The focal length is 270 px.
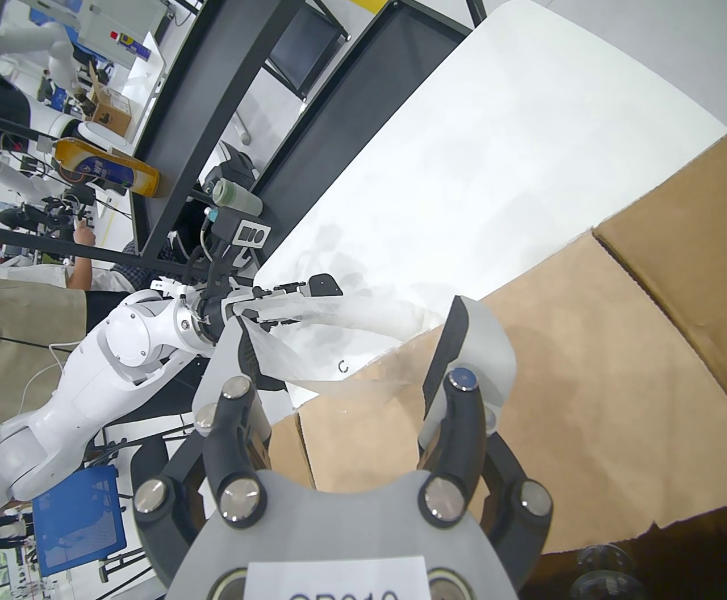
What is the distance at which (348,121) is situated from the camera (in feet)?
2.418

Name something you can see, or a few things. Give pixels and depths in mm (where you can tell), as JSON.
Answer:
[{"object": "film", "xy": [369, 314]}, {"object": "box", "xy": [568, 369], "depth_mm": 124}, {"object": "table", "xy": [483, 141], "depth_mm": 322}]

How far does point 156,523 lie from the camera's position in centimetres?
6.0

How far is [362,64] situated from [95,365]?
89.3 cm

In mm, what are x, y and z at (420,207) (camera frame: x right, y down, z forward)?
(78, -118, 363)

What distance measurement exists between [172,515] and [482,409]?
0.083 m

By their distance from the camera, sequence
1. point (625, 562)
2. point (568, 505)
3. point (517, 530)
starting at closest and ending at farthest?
point (517, 530) < point (568, 505) < point (625, 562)

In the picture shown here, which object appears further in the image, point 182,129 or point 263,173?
point 263,173

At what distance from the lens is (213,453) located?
0.068 meters

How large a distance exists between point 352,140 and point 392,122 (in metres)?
0.357

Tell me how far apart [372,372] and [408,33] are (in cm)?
85.2

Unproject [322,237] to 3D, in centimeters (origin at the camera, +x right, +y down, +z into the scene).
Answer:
(-6.7, -9.7, 46.2)

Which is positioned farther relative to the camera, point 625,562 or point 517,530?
point 625,562

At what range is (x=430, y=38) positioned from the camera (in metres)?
0.607

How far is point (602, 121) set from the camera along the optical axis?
0.830ft

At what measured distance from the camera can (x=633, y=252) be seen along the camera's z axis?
0.115 m

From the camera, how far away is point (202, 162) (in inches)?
18.25

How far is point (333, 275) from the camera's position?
438mm
